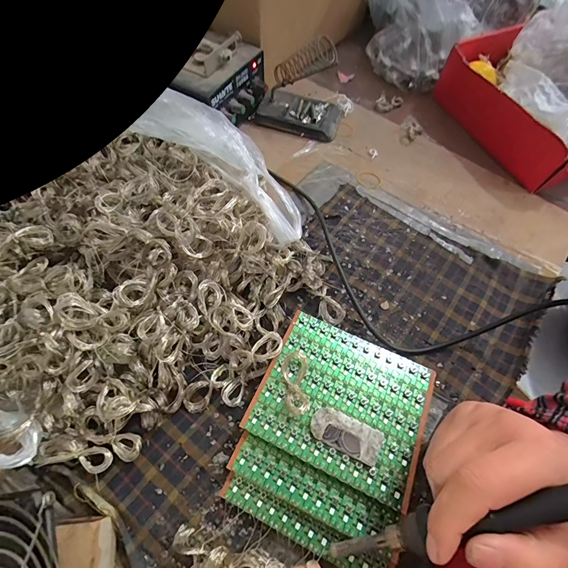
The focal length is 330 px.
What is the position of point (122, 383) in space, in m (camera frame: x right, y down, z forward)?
(-0.123, 0.076, 0.248)

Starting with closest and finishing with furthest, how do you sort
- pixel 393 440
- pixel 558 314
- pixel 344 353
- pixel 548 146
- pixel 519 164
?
pixel 393 440, pixel 344 353, pixel 548 146, pixel 519 164, pixel 558 314

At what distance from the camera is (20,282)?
0.808ft

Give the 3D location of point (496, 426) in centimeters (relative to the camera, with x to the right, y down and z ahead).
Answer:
(12.3, 8.2, 18.8)

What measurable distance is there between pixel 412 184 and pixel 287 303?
227 millimetres

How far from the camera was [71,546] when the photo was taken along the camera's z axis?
0.197 m

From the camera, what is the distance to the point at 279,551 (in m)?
0.229

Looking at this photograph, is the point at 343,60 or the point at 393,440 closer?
the point at 393,440

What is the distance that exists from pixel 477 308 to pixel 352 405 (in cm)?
17.1

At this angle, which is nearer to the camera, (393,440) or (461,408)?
(461,408)

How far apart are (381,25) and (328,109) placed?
0.212 metres

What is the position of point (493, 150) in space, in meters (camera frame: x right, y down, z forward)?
(0.273, -0.174, 0.426)

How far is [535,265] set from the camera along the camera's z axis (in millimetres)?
354

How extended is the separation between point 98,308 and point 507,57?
1.945ft

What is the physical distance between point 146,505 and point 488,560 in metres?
0.217

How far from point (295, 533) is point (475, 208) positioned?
37.7 cm

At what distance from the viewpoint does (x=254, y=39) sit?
40.4 centimetres

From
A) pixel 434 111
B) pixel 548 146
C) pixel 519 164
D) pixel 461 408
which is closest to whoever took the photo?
pixel 461 408

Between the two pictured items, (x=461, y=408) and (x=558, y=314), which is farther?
(x=558, y=314)

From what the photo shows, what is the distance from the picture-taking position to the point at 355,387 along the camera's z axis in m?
0.260

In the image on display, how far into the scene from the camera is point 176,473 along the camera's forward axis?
24.9 centimetres

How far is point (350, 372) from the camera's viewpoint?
26.7 centimetres

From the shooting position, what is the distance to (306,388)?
0.258 metres
